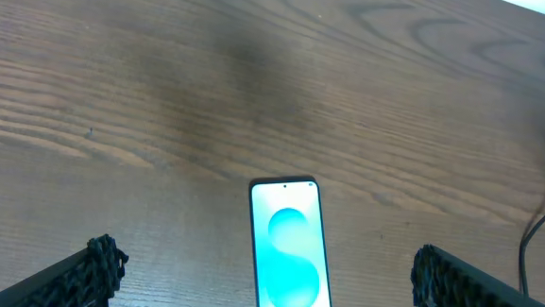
### If you measured from the camera, would the spot at column 506, row 59 or the spot at column 211, row 69 be closer?
spot at column 211, row 69

### Looking from the camera, how much further away is the spot at column 515, row 199 than the spot at column 23, row 3? Answer in inches. No need to be exact. Digits only.
4

### Which has the lower depth value, the spot at column 340, row 96 or the spot at column 104, row 209?
spot at column 104, row 209

